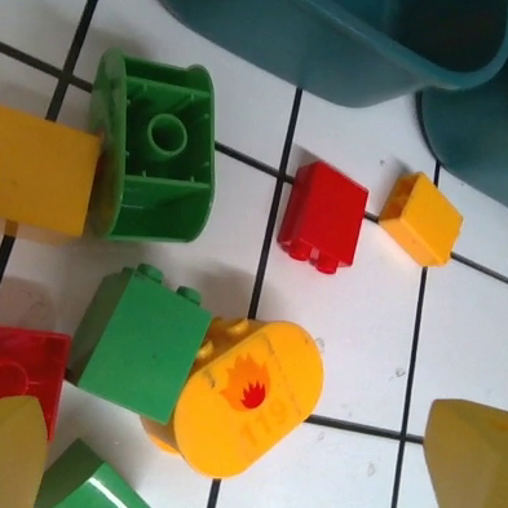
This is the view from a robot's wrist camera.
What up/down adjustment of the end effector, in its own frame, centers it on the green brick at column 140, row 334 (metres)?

The up/down offset of the green brick at column 140, row 334 from the tool axis, in the gripper's frame, is 0.024 m down.

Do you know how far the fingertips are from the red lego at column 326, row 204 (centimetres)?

About 14.3 cm.

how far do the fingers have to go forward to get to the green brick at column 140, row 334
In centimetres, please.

Looks like 5.8 cm.

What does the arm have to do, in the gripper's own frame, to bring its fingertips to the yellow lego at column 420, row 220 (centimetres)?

It's 9.3 cm to the right, 3.2 cm down and 16.1 cm forward in the gripper's frame.

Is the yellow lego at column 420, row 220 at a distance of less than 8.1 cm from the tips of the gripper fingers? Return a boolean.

False

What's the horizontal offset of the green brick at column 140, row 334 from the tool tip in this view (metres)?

From here, 0.028 m to the left.

